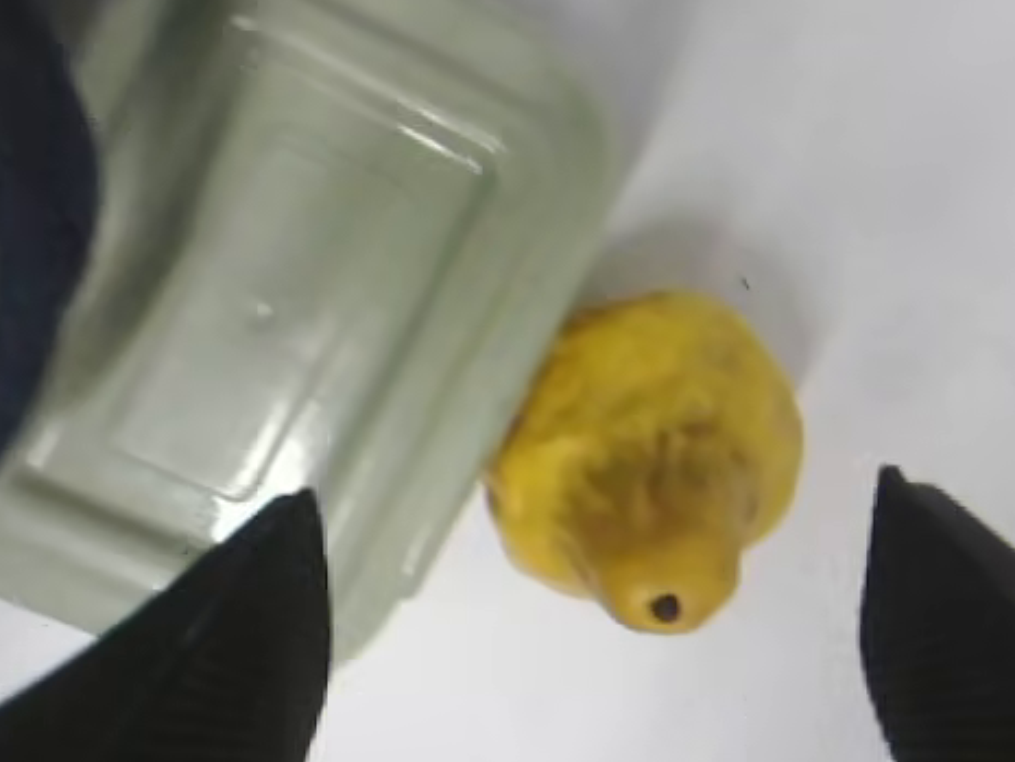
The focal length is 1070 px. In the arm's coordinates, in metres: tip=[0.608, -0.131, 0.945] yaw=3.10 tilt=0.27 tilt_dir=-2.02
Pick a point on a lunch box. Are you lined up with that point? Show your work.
Lunch box: pixel (302, 337)
Going straight down, the gripper lands at: (539, 381)
Offset right in the image ≈ -0.046 m
Offset up in the image ≈ 0.010 m
Image right, in the arm's axes = (cos(yaw), sin(yaw)) = (cos(3.10), sin(3.10)) = (-0.999, 0.042)
Image up, in the arm's axes = (-sin(yaw), cos(yaw)) = (-0.042, -0.999)
Move = offset right * image right + offset up * image up = -0.046 * (-0.999, 0.042) + 0.010 * (-0.042, -0.999) = (0.046, -0.012) m
Target = tip + move = (0.608, -0.131) + (0.046, -0.012) = (0.654, -0.143) m
Distance to move = sqrt(0.046^2 + (-0.012)^2) = 0.048 m
Lined up (within 0.02 m)? 0.048 >= 0.02, so no
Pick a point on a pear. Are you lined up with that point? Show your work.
Pear: pixel (651, 453)
Going straight down, the gripper lands at: (539, 381)
Offset right in the image ≈ 0.021 m
Offset up in the image ≈ -0.012 m
Image right, in the arm's axes = (cos(yaw), sin(yaw)) = (cos(3.10), sin(3.10)) = (-0.999, 0.042)
Image up, in the arm's axes = (-sin(yaw), cos(yaw)) = (-0.042, -0.999)
Move = offset right * image right + offset up * image up = 0.021 * (-0.999, 0.042) + (-0.012) * (-0.042, -0.999) = (-0.020, 0.013) m
Target = tip + move = (0.608, -0.131) + (-0.020, 0.013) = (0.588, -0.118) m
Distance to move = sqrt((-0.020)^2 + 0.013^2) = 0.024 m
Lined up (within 0.02 m)? 0.024 >= 0.02, so no
